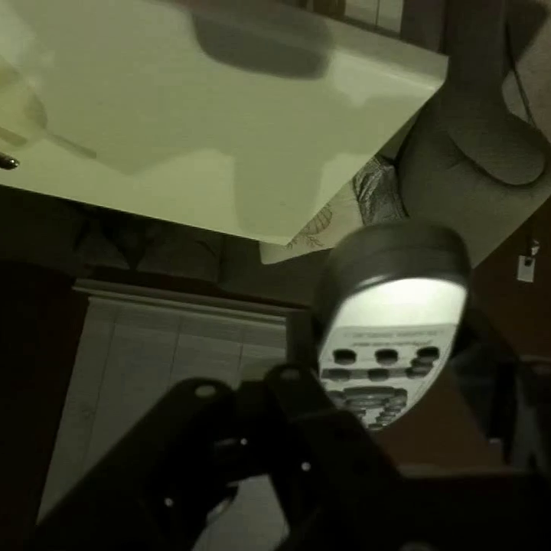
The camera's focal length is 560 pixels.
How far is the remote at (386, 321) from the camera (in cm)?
14.9
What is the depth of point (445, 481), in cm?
9.5
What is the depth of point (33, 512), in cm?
213.5
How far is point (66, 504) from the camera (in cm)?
8.8
